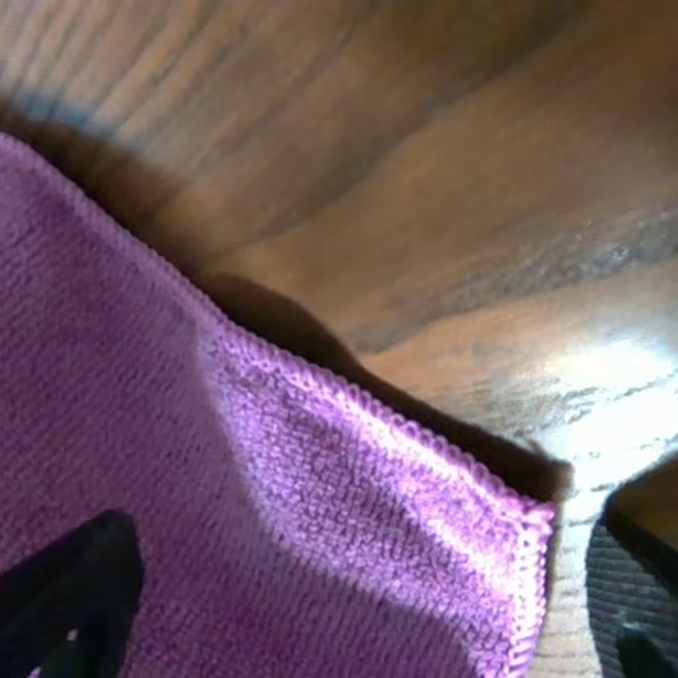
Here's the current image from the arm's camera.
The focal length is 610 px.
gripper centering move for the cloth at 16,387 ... left: 0.06 meters, up: 0.02 meters
